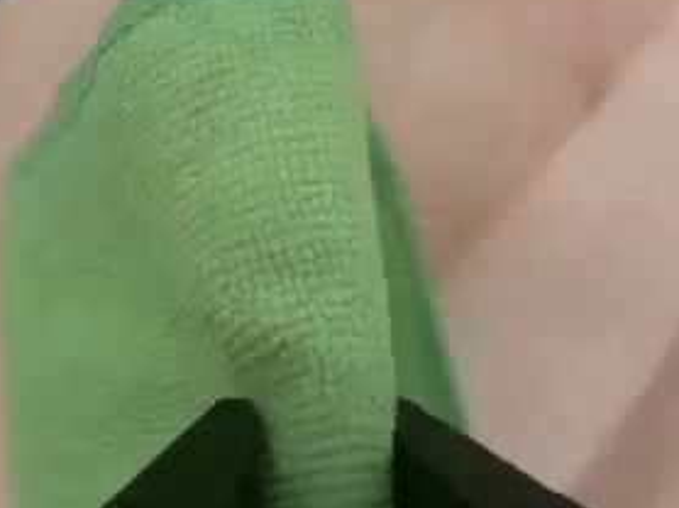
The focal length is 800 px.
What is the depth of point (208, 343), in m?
0.107
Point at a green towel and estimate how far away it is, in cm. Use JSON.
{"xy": [213, 279], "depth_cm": 10.3}
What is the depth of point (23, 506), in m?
0.161
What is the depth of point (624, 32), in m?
0.202
